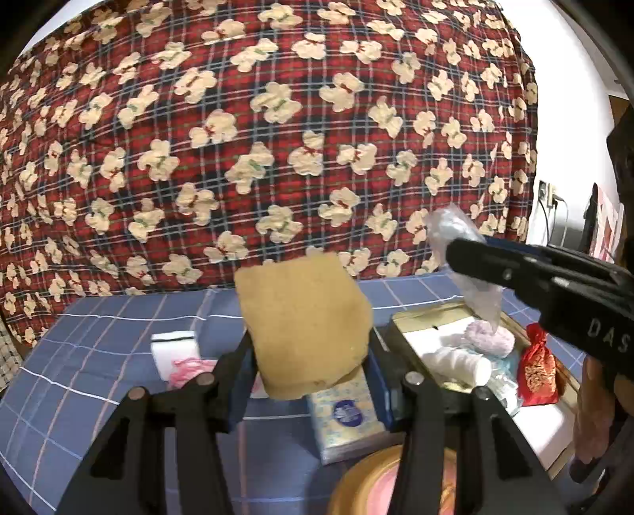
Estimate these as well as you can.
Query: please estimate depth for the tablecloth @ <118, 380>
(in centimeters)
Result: 21.7 centimeters
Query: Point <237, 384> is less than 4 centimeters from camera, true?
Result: no
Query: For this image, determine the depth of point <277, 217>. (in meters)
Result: 0.399 meters
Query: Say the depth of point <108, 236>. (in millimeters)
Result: 335 millimeters
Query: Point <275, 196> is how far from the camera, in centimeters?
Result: 38.1 centimeters
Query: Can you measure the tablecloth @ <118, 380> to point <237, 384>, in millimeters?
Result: 284 millimeters
